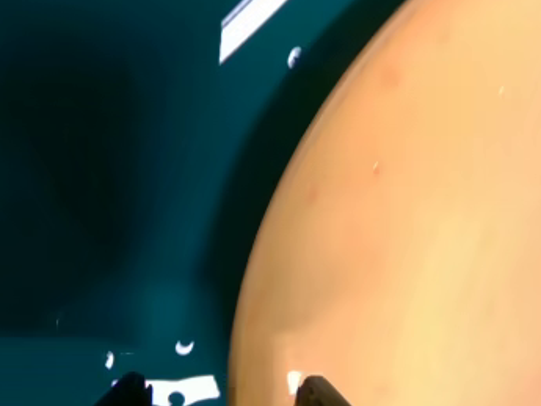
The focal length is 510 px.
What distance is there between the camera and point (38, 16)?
87 mm

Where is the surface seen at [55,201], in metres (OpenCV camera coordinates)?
(-0.042, 0.000, 0.096)

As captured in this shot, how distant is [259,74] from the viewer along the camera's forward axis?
0.327 feet

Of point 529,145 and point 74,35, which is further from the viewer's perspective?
point 529,145

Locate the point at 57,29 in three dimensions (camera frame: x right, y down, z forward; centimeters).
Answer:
(-3.8, -3.1, 8.9)

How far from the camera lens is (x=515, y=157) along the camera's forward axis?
12.1 centimetres

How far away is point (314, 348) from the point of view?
0.374 feet

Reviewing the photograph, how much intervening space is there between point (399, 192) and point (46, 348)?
82 millimetres

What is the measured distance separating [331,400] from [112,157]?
5.9 centimetres

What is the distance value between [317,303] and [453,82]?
0.181ft

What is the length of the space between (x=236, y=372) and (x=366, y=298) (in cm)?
3.3

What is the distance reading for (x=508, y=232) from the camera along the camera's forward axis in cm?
12.5

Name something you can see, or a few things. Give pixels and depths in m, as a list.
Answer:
- tray (474, 234): 0.122 m
- plate (474, 171): 0.118 m

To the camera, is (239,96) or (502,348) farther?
(502,348)

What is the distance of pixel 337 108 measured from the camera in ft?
0.345

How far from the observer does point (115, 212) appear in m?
0.099

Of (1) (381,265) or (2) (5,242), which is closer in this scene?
(2) (5,242)

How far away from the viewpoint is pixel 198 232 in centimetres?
10.4
